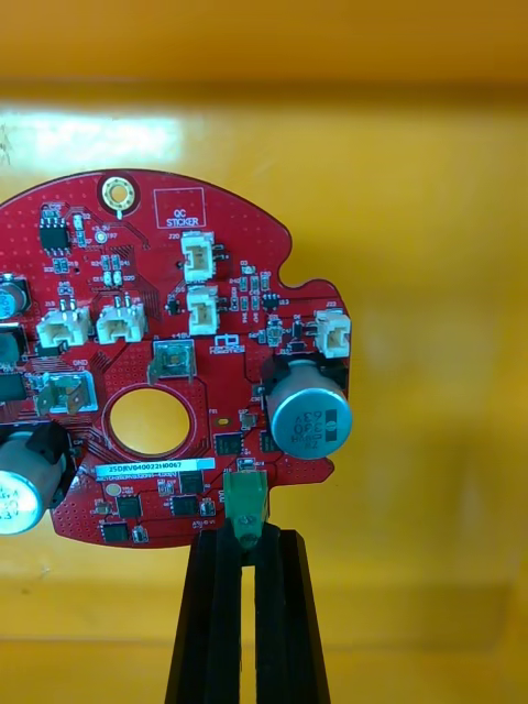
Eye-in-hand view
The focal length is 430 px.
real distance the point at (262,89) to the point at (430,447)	0.160 m
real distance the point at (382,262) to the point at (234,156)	0.067 m
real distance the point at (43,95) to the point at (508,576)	0.294 m
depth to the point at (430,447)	0.193 m
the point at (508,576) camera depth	0.216 m
